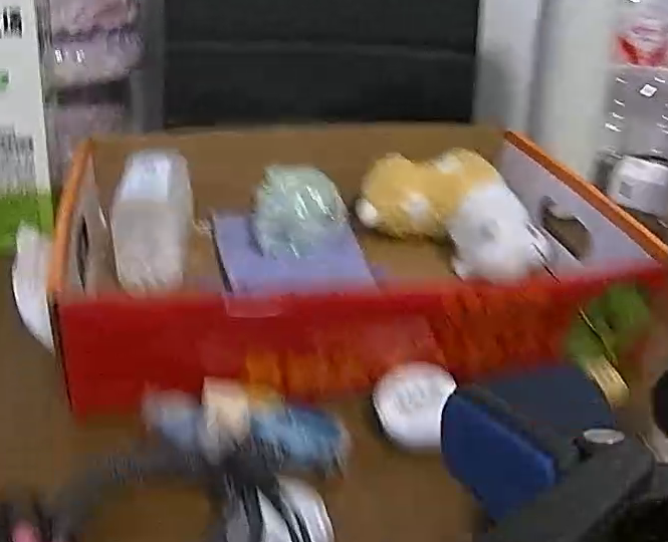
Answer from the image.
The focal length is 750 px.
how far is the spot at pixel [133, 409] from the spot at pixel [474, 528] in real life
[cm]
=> 16.7 centimeters
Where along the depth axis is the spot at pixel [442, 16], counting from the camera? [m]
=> 0.559 meters
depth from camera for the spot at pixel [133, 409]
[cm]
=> 34.5 centimeters
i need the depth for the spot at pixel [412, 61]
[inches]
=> 22.6 inches
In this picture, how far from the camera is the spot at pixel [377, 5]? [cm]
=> 55.5 centimeters
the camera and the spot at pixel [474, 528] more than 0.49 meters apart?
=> No
